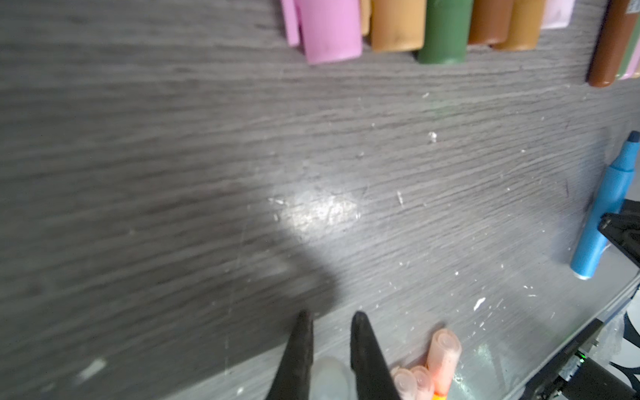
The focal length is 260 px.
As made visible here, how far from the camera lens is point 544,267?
203 millimetres

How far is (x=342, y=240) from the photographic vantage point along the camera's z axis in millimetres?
92

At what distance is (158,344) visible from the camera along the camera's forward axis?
7.6cm

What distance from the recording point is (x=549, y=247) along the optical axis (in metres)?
0.191

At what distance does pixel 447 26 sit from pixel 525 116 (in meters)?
0.079

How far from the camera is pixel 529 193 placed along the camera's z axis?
0.144 m

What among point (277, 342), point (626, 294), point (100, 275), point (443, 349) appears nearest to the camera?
point (100, 275)

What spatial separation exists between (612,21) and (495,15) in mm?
100

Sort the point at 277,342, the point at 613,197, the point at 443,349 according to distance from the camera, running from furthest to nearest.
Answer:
the point at 613,197 → the point at 443,349 → the point at 277,342

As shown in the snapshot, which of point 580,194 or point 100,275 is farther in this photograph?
point 580,194

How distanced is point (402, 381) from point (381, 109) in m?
0.139

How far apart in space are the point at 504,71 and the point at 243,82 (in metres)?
0.102

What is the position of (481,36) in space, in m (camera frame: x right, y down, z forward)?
(0.049, -0.046, 0.072)

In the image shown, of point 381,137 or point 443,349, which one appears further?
point 443,349

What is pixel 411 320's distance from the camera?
0.136 metres

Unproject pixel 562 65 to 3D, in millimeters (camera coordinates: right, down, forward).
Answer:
(115, -60, 112)

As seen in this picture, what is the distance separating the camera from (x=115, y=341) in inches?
2.77

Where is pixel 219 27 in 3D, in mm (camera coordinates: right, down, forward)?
(-21, -34, 53)

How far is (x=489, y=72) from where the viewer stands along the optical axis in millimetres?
92

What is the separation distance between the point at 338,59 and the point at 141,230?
0.059 metres

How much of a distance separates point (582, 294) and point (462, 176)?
1.100ft

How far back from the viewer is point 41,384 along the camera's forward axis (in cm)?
6.7
